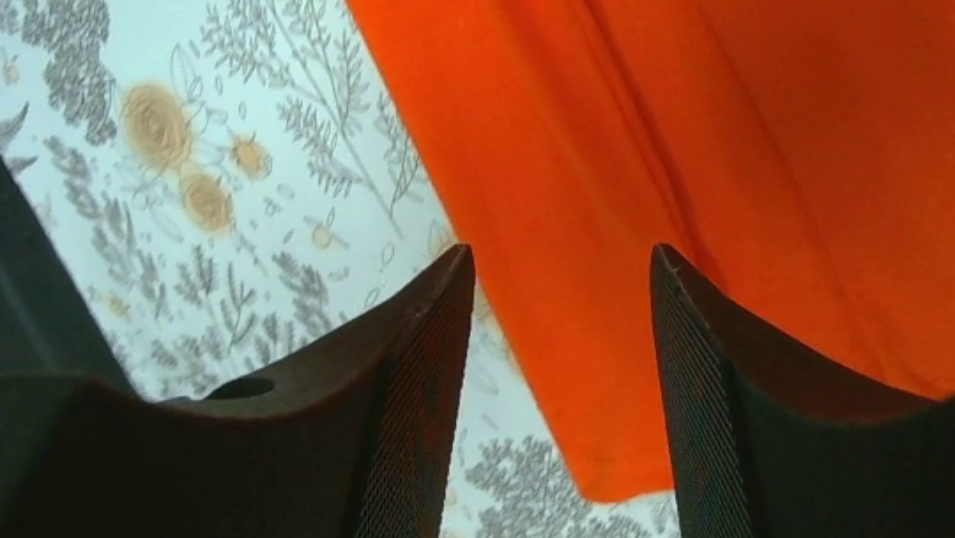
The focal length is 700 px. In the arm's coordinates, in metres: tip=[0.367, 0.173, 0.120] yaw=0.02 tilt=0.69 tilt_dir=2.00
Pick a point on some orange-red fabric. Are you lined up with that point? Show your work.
Orange-red fabric: pixel (775, 7)
Going straight down, the gripper lands at: (655, 156)
Offset right in the picture ≈ 0.038 m
Offset up in the picture ≈ 0.051 m
Picture right, in the arm's axes = (cos(yaw), sin(yaw)) = (cos(0.02), sin(0.02)) = (1.000, 0.020)
Picture up, in the arm's axes = (-sin(yaw), cos(yaw)) = (-0.020, 1.000)
Move = offset right * picture right + offset up * picture up = 0.038 * (1.000, 0.020) + 0.051 * (-0.020, 1.000) = (0.037, 0.052) m
New position = tip + move = (0.367, 0.173) + (0.037, 0.052) = (0.404, 0.225) m
Length of the move = sqrt(0.037^2 + 0.052^2) = 0.064 m
Lined up (within 0.02 m)? 0.064 >= 0.02, so no
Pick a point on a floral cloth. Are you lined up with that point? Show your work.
Floral cloth: pixel (206, 144)
Going straight down, the gripper lands at: (655, 156)
Offset right in the picture ≈ -0.206 m
Offset up in the picture ≈ -0.011 m
Picture right, in the arm's axes = (cos(yaw), sin(yaw)) = (cos(0.02), sin(0.02)) = (1.000, 0.020)
Picture up, in the arm's axes = (-sin(yaw), cos(yaw)) = (-0.020, 1.000)
Move = offset right * picture right + offset up * picture up = -0.206 * (1.000, 0.020) + (-0.011) * (-0.020, 1.000) = (-0.206, -0.015) m
New position = tip + move = (0.367, 0.173) + (-0.206, -0.015) = (0.161, 0.158) m
Length of the move = sqrt((-0.206)^2 + (-0.015)^2) = 0.207 m
Lined up (within 0.02 m)? 0.207 >= 0.02, so no
